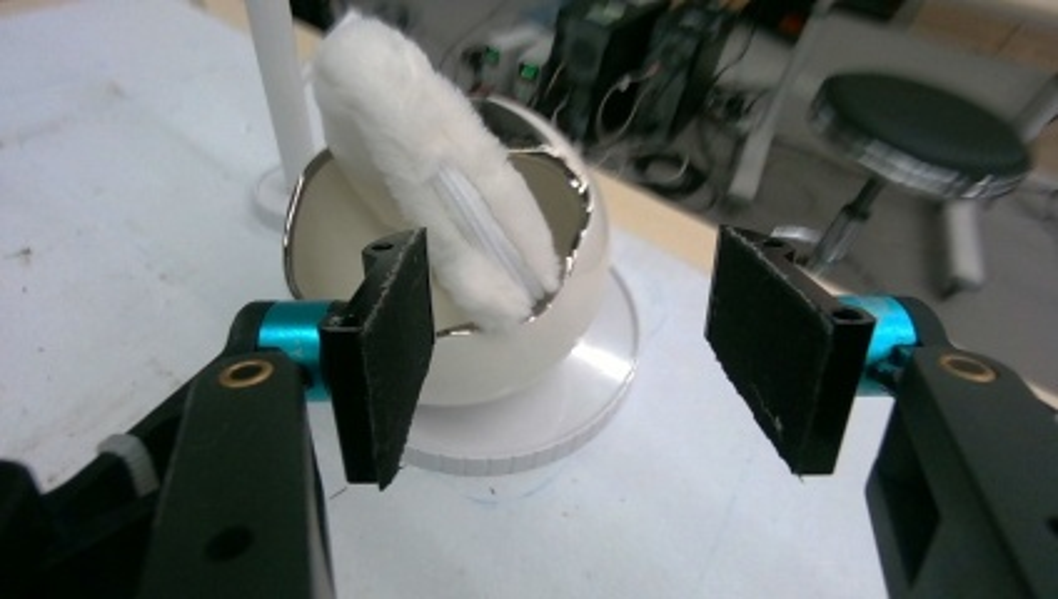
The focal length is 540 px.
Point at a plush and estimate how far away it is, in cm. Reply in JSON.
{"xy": [420, 155], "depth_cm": 15.1}
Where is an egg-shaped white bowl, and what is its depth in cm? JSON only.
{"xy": [487, 365], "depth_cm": 19.3}
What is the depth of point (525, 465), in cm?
23.8
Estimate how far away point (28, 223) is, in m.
0.30
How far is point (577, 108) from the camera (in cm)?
158.6
